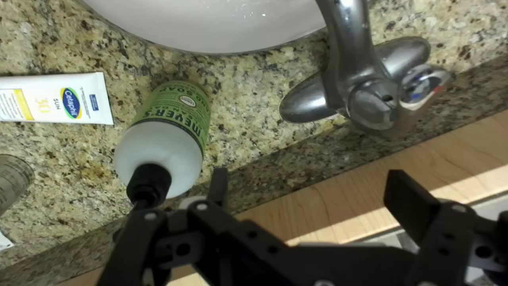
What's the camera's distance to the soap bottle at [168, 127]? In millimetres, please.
It's about 208 millimetres away.
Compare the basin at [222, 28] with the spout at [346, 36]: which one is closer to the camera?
Closer: the spout
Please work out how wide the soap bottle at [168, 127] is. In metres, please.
0.058 metres
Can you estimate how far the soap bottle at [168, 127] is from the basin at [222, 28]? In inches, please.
About 5.1 inches apart.
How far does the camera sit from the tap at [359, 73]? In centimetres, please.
I'd say 23.4 centimetres.
